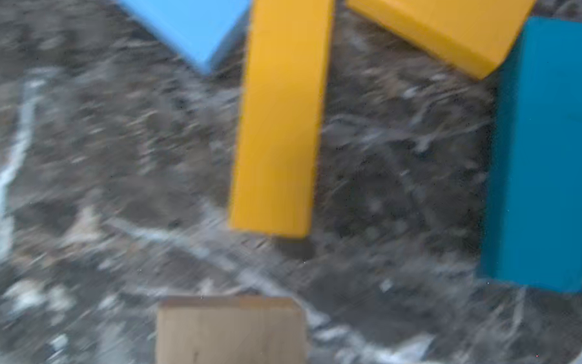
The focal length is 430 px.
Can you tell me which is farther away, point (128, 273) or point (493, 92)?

point (493, 92)

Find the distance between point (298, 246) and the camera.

172 mm

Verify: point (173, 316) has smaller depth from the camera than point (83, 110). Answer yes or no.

yes

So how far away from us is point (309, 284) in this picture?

170 mm

